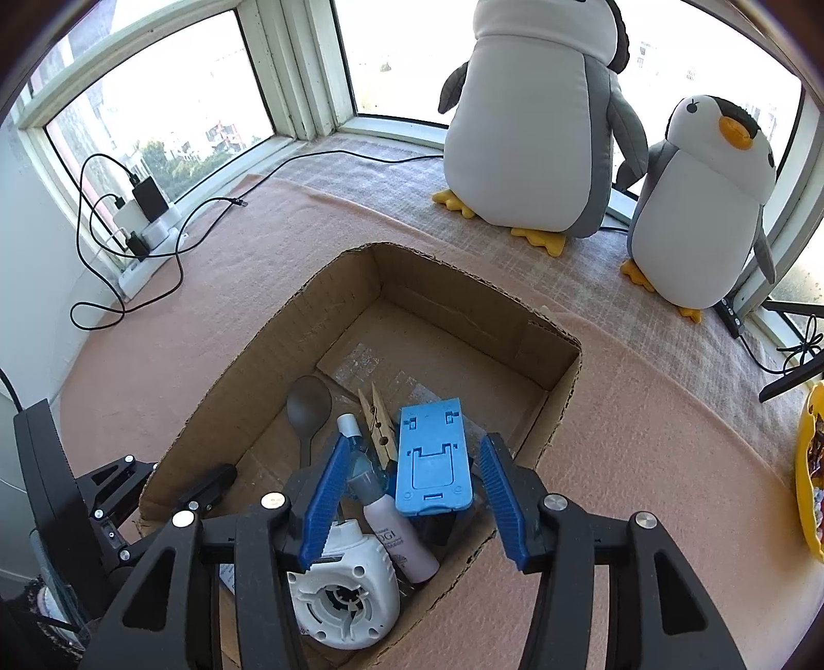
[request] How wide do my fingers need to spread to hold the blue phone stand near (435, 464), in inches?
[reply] 1.5 in
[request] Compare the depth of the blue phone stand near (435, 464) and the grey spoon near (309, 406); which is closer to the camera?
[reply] the blue phone stand
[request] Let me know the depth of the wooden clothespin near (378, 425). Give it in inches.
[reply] 7.6 in
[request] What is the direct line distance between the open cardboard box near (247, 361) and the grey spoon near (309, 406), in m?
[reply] 0.052 m
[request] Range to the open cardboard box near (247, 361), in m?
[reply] 0.182 m
